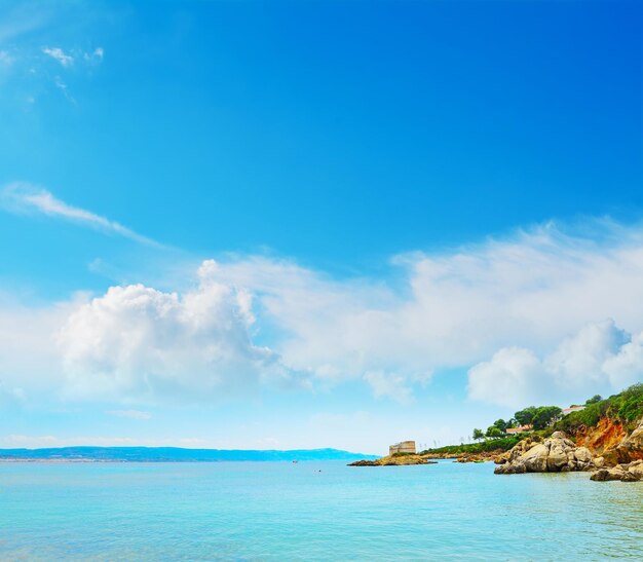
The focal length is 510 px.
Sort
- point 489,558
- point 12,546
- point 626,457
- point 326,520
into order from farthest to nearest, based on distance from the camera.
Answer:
point 626,457 → point 326,520 → point 12,546 → point 489,558

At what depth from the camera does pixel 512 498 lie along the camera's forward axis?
168 feet

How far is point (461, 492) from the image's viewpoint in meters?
62.3

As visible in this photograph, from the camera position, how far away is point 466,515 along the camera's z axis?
136 feet

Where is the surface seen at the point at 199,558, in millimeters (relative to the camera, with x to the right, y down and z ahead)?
(-6444, 14682, 26969)

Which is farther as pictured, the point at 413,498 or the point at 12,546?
the point at 413,498

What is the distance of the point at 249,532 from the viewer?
3566cm

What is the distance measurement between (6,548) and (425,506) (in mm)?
35182

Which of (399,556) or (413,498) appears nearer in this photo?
(399,556)

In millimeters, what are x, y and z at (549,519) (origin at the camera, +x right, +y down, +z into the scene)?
(16106, 16869, 36062)

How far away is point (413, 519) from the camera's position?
40219mm

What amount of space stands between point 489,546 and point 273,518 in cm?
2180

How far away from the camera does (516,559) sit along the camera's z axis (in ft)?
80.5

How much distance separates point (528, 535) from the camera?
30.5 meters

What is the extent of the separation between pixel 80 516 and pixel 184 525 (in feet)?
45.9

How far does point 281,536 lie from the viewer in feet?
111

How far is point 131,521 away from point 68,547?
12.6 meters

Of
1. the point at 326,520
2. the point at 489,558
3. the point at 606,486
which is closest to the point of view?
the point at 489,558

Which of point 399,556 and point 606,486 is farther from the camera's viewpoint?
point 606,486

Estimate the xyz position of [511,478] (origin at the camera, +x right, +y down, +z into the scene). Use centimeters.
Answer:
(2955, 3075, 7944)

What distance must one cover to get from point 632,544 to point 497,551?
6.87m

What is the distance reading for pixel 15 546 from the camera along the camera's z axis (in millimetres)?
31594

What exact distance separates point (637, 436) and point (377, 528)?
158 ft
